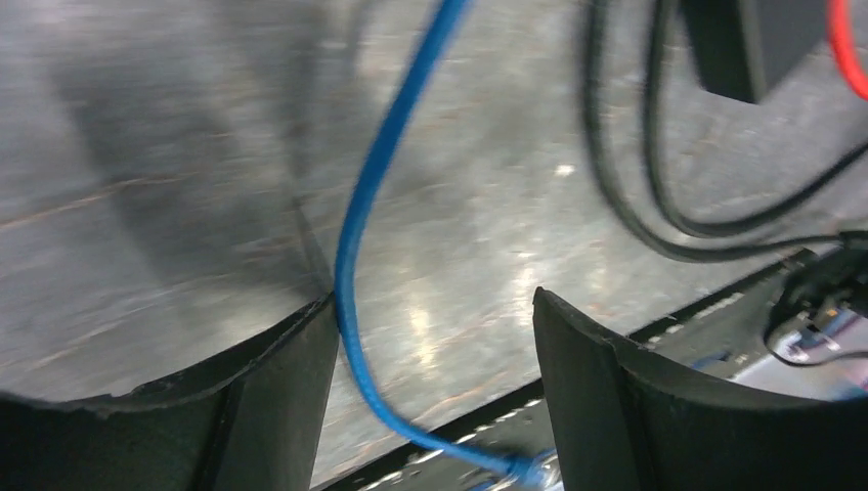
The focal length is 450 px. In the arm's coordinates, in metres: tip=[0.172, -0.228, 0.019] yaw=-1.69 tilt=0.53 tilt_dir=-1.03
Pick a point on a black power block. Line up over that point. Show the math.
Black power block: pixel (754, 36)
Spot straight below the gripper: (416, 276)
Offset right in the image ≈ 0.105 m
Offset up in the image ≈ 0.077 m
Image right, in the arm's axes = (cos(yaw), sin(yaw)) = (cos(-1.69), sin(-1.69)) = (-0.119, -0.993)
Image up, in the arm's axes = (-sin(yaw), cos(yaw)) = (0.993, -0.119)
Move = offset right × image right + offset up × image up = 0.105 × (-0.119, -0.993) + 0.077 × (0.993, -0.119) = (0.064, -0.113) m
New position = tip + move = (0.172, -0.228) + (0.064, -0.113) = (0.236, -0.341) m
Distance to move = √(0.064² + (-0.113)²) = 0.130 m
Lined up before moving (within 0.02 m)? 0.130 ≥ 0.02, so no
